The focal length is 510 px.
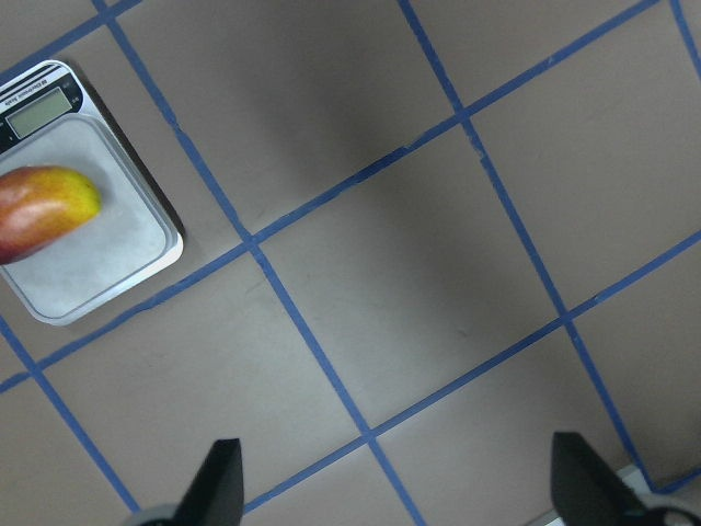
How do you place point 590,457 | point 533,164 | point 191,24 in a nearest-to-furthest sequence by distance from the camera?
point 590,457 < point 191,24 < point 533,164

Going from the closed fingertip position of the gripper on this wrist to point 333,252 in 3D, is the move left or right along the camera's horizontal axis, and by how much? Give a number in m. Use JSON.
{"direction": "left", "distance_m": 0.032}

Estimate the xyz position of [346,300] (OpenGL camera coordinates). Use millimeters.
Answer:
(-7, -36, -513)

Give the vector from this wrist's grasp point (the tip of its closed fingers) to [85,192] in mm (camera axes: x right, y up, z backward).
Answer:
(-223, 115, -240)

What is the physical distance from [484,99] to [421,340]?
0.818ft

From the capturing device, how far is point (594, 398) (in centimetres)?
55.5

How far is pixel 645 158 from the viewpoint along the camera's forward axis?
0.523 metres

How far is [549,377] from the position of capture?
0.546 m

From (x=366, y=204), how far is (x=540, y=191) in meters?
0.179

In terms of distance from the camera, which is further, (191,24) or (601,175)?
(601,175)

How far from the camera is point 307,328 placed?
0.512 m

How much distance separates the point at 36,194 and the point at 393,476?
0.429m

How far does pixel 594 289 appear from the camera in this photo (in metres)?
0.537

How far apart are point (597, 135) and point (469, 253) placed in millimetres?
176

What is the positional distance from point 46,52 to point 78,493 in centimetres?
42.7

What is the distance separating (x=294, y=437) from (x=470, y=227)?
0.927 feet

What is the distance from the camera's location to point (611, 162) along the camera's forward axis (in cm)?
52.0

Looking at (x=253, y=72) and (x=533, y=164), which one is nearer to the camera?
(x=253, y=72)

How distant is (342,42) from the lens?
18.81 inches

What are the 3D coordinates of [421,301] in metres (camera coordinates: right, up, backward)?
(0.069, -0.038, -0.521)

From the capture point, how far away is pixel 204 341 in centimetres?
50.4

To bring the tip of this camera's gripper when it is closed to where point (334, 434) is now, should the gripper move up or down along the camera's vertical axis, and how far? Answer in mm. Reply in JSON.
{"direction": "down", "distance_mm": 120}

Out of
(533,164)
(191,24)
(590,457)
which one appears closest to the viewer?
(590,457)

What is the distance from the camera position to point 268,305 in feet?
1.658

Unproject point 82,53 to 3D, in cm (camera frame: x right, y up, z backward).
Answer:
(-24.4, 19.1, -45.7)

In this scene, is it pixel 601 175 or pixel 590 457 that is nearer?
pixel 590 457

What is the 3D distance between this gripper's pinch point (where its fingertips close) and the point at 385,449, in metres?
0.404
